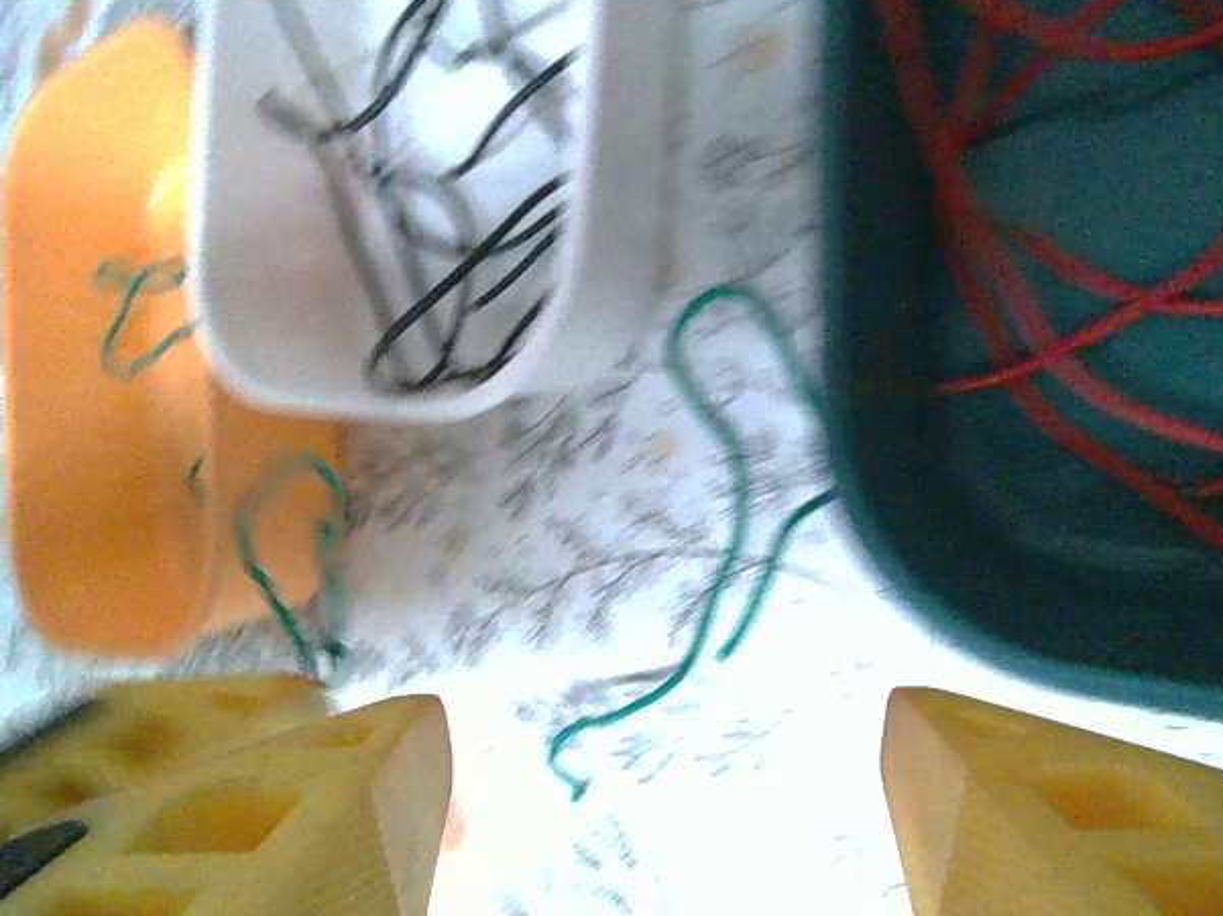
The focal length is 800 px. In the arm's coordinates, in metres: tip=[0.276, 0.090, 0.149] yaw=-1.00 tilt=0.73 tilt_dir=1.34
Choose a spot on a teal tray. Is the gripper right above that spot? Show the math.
Teal tray: pixel (1010, 548)
Where the gripper would land: (935, 584)
Offset right in the picture ~ 0.019 m
Offset up in the picture ~ 0.011 m
Picture right, in the arm's axes = (cos(yaw), sin(yaw)) = (cos(-1.00), sin(-1.00)) = (0.540, -0.841)
Picture up, in the arm's axes = (-sin(yaw), cos(yaw)) = (0.841, 0.540)
Move = offset right * picture right + offset up * picture up = 0.019 * (0.540, -0.841) + 0.011 * (0.841, 0.540) = (0.020, -0.010) m
New position = tip + move = (0.276, 0.090) + (0.020, -0.010) = (0.296, 0.080) m
Length of the move = sqrt(0.020**2 + (-0.010)**2) = 0.022 m
Lined up (within 0.02 m)? 0.022 >= 0.02, so no
